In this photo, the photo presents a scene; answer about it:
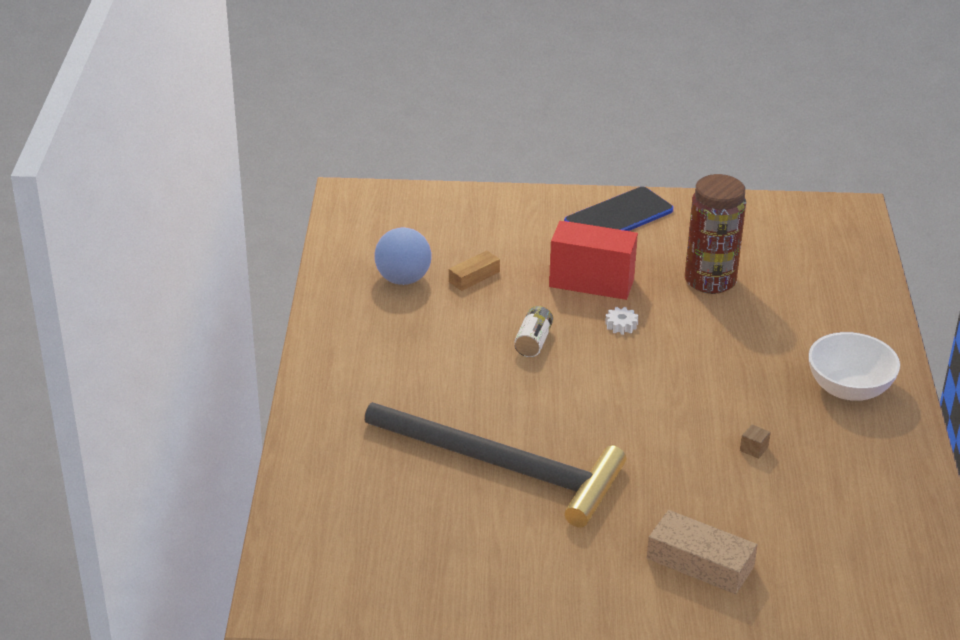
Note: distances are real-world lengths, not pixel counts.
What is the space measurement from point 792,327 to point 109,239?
883mm

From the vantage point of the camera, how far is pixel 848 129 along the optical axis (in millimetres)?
4079

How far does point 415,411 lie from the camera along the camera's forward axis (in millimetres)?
2022

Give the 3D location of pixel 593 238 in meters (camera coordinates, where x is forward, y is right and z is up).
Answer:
(2.182, 0.140, 0.101)

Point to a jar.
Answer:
[715,233]

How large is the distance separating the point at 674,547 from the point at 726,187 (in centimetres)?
53.0

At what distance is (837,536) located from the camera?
186.7 centimetres

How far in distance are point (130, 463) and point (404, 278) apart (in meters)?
0.511

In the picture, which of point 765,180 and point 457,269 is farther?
point 765,180

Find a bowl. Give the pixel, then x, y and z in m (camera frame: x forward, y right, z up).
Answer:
(853, 365), at (2.088, 0.441, -0.054)

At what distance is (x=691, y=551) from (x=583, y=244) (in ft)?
1.653

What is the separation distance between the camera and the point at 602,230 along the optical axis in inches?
86.47

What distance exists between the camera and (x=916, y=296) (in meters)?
3.558

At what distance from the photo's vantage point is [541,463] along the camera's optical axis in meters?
1.917

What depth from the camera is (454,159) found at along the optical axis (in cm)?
395.3

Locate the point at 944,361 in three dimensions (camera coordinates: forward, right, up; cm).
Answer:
(339.0, 89.1, -8.0)

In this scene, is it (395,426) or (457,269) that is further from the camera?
(457,269)

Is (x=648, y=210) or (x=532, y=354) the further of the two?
(x=648, y=210)

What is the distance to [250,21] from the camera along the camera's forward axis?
14.660 ft
